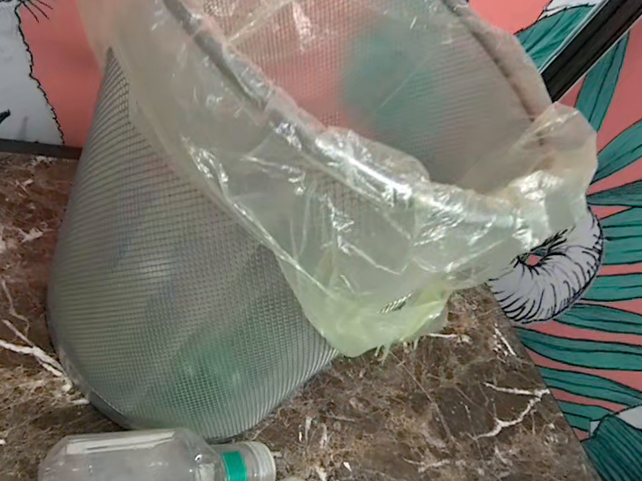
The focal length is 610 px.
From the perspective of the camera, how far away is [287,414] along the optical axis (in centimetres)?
52.0

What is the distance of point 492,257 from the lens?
297 millimetres

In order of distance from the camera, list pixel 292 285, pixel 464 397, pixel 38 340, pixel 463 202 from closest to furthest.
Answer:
pixel 463 202 < pixel 292 285 < pixel 38 340 < pixel 464 397

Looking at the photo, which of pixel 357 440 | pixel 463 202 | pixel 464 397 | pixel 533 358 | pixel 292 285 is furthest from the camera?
pixel 533 358

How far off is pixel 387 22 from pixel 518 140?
0.126 m

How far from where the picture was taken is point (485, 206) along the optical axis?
0.906ft

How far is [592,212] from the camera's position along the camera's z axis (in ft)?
2.738

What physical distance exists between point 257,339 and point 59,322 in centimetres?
17.3

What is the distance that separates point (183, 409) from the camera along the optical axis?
0.397 meters

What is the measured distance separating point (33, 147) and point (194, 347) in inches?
12.24

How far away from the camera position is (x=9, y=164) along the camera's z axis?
516mm

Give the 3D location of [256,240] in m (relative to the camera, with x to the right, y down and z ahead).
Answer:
(-0.032, 0.001, 0.287)

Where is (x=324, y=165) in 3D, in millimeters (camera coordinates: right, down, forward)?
(-1, -25, 240)

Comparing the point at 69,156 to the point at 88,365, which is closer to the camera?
the point at 88,365

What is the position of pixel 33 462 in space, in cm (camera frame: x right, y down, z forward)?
(-19.3, 13.8, 37.0)

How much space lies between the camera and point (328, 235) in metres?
0.269

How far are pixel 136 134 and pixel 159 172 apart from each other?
20mm

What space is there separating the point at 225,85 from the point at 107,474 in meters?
0.221

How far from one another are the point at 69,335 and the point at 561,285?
2.183ft

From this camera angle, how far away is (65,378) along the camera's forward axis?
16.61 inches

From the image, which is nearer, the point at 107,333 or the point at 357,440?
the point at 107,333

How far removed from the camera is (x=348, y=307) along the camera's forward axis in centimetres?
30.5

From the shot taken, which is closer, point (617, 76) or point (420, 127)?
point (420, 127)
